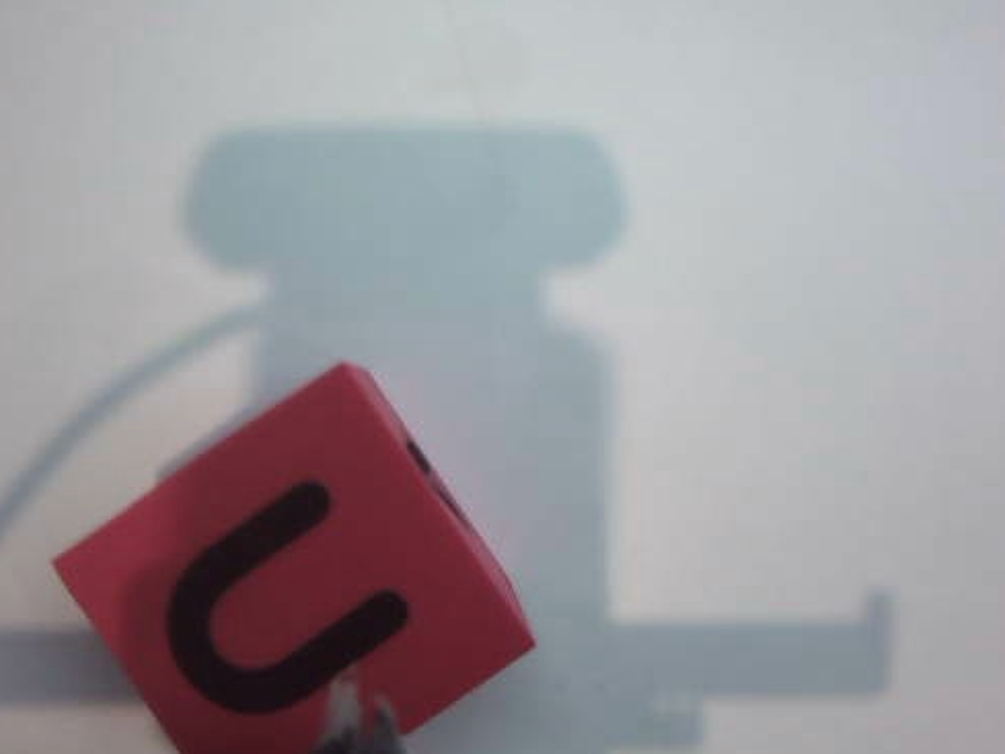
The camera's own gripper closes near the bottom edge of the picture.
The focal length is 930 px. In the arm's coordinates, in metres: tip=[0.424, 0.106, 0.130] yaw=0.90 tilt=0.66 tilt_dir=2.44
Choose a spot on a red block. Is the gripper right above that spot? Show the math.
Red block: at (305, 555)
Where the gripper would land: (386, 656)
Offset right in the picture ≈ -0.011 m
Offset up in the picture ≈ 0.014 m
Picture right, in the arm's axes = (cos(yaw), sin(yaw)) = (cos(0.90), sin(0.90)) = (0.622, 0.783)
Picture up, in the arm's axes = (-sin(yaw), cos(yaw)) = (-0.783, 0.622)
Move = offset right × picture right + offset up × picture up = -0.011 × (0.622, 0.783) + 0.014 × (-0.783, 0.622) = (-0.018, 0.000) m
Goal = tip + move = (0.424, 0.106) + (-0.018, 0.000) = (0.406, 0.106) m
Distance to move = √((-0.018)² + 0.000²) = 0.018 m
Lined up (within 0.02 m)? 0.018 < 0.02, so yes
